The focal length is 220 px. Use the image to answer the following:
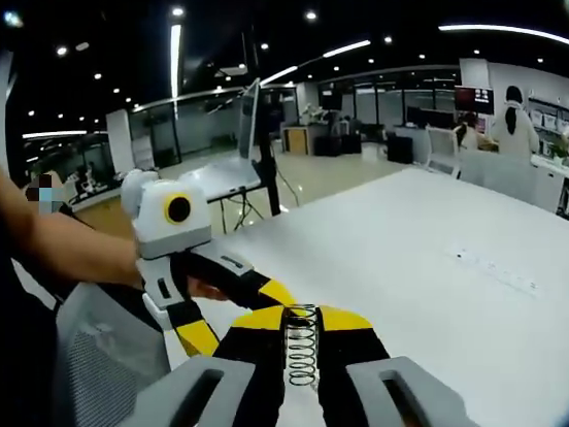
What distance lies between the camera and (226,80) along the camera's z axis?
4440mm

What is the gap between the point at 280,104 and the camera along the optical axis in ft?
17.089

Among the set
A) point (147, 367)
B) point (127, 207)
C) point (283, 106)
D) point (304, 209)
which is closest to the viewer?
point (127, 207)

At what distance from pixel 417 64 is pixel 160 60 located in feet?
17.399

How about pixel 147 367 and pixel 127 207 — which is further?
pixel 147 367

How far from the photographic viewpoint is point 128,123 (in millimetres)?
3950

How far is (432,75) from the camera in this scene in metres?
3.238

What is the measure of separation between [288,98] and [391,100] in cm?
260.4

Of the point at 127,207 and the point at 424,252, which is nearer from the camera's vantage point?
the point at 127,207

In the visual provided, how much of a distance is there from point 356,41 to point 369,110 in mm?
1875

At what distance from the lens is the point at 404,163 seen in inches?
152.58

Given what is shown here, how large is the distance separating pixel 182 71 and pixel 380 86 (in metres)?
4.494

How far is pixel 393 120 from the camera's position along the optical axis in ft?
14.182

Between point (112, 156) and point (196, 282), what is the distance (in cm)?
557.8

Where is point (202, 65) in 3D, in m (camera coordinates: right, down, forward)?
(-1.731, -3.047, 3.547)

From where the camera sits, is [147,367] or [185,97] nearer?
[147,367]

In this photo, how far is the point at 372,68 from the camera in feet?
13.477

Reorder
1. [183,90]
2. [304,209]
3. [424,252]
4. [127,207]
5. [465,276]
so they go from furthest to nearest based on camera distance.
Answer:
[183,90] > [304,209] > [424,252] > [465,276] > [127,207]

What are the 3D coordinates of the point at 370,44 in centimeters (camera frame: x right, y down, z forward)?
(175.1, -354.0, 330.8)

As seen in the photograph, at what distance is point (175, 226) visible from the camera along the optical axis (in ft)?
0.570

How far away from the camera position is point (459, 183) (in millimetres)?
768

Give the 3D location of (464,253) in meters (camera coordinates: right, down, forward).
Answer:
(0.414, 0.093, 0.375)

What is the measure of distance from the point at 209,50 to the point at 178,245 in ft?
14.308
